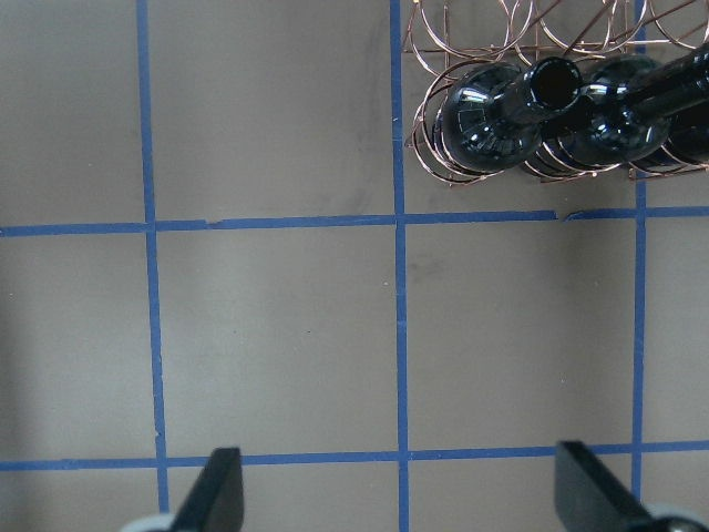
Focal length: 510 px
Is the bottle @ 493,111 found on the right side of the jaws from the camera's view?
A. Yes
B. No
A. Yes
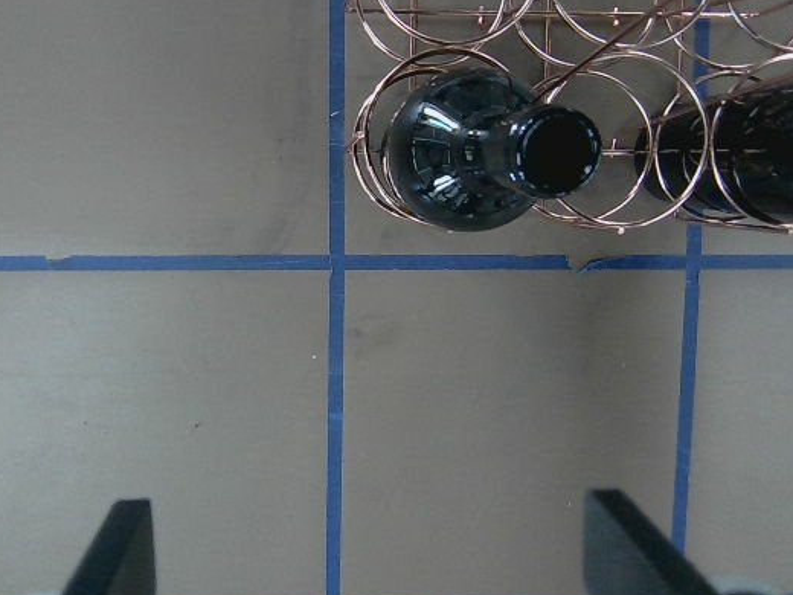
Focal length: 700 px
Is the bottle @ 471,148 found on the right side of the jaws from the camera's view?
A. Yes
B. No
A. Yes
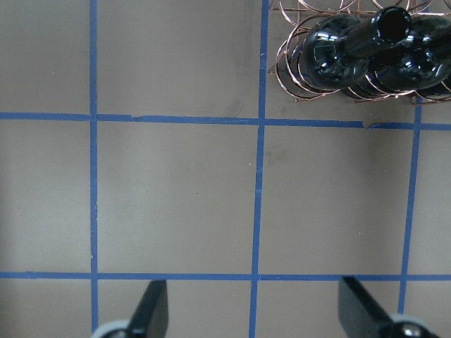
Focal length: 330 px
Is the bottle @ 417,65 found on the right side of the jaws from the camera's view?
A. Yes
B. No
A. Yes
